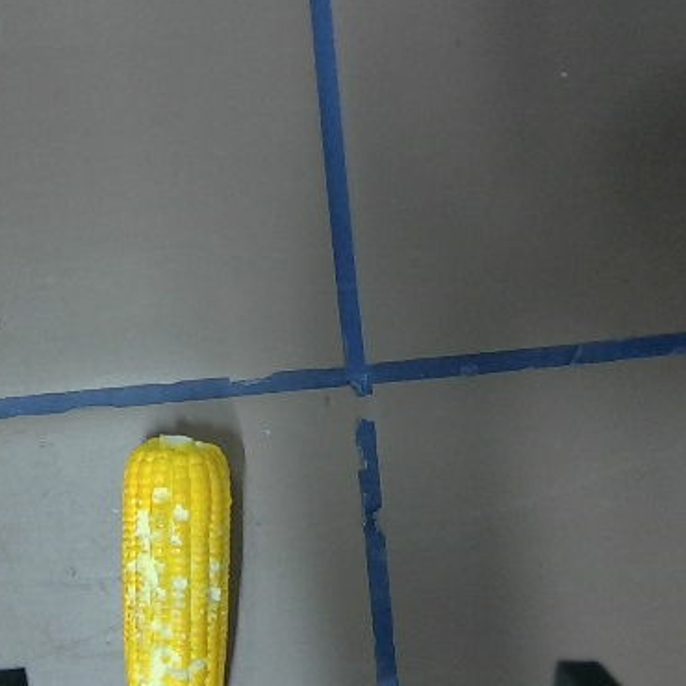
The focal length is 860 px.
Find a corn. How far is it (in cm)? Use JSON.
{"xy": [178, 475], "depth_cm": 38.0}
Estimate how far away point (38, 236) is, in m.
0.423
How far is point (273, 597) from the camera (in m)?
0.428
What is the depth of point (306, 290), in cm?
41.7
